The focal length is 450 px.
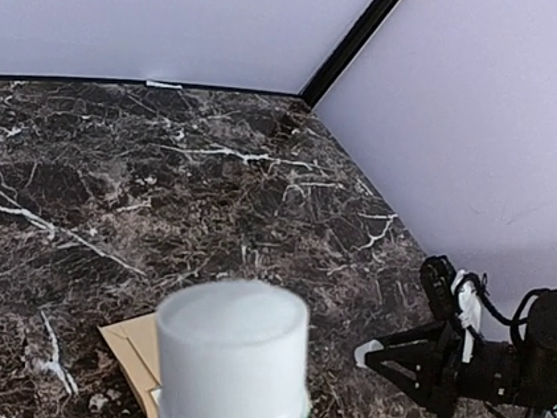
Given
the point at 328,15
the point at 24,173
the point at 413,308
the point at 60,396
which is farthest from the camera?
the point at 328,15

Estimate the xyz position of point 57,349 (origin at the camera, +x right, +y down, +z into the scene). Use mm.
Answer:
(-163, 108, 301)

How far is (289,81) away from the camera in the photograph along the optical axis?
0.88m

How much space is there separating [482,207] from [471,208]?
0.02 m

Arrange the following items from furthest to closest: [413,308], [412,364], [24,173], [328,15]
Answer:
[328,15] → [413,308] → [412,364] → [24,173]

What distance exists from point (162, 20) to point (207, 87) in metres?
0.16

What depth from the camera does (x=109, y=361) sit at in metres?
0.32

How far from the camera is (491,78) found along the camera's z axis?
719 millimetres

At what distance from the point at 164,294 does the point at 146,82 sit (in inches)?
13.71

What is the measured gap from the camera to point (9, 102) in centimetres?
42.5

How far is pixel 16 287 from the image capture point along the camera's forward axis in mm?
311

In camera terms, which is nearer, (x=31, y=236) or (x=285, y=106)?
(x=31, y=236)

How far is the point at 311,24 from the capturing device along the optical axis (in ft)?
2.53

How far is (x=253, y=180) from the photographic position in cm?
59.7

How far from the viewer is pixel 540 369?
306 mm

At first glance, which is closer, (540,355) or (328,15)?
(540,355)

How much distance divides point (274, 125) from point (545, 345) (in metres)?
0.55

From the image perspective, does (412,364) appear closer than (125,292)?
No

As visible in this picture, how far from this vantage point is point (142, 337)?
349 mm

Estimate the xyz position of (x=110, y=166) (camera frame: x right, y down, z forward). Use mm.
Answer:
(-178, -46, 459)

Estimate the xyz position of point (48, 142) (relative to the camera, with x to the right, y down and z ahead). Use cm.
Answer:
(-23.8, -6.9, 42.6)

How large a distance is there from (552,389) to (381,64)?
2.266ft

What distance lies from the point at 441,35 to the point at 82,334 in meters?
0.76
